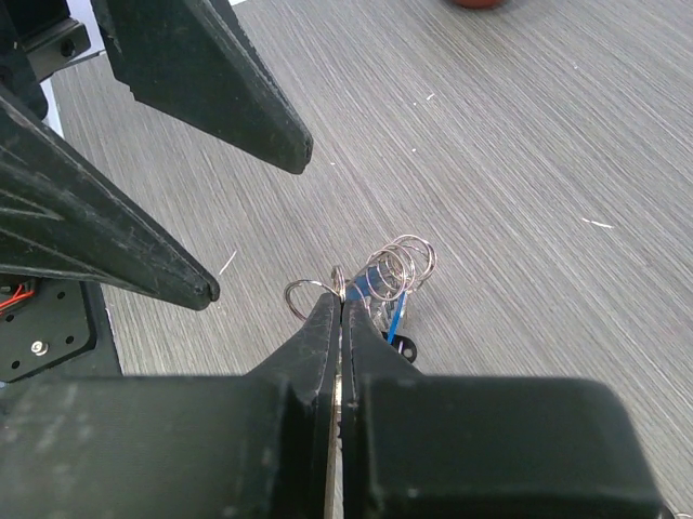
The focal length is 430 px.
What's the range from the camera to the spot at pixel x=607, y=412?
33 mm
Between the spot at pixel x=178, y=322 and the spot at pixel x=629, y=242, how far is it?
348 mm
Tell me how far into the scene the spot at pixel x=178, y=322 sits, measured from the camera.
318 mm
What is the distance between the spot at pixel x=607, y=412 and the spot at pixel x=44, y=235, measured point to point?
115 mm
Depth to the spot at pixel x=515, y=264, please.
319 mm
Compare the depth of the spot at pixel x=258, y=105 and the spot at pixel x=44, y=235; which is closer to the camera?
The spot at pixel x=44, y=235
